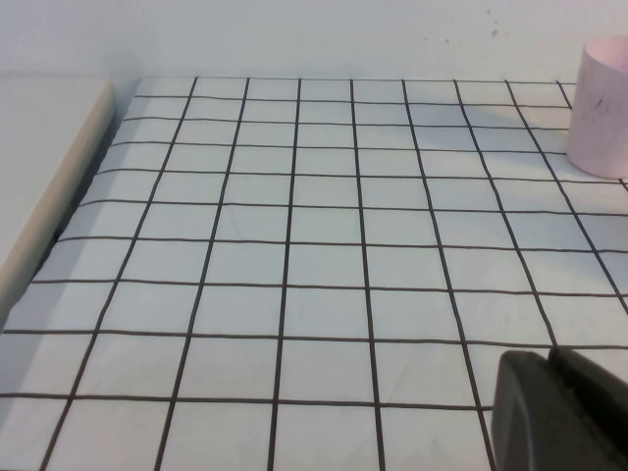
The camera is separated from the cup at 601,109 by 431 mm.
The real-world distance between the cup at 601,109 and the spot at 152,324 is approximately 341 mm.
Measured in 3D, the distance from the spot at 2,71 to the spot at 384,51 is 377 mm.
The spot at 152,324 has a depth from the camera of 337 mm.
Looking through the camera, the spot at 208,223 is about 411 mm away.
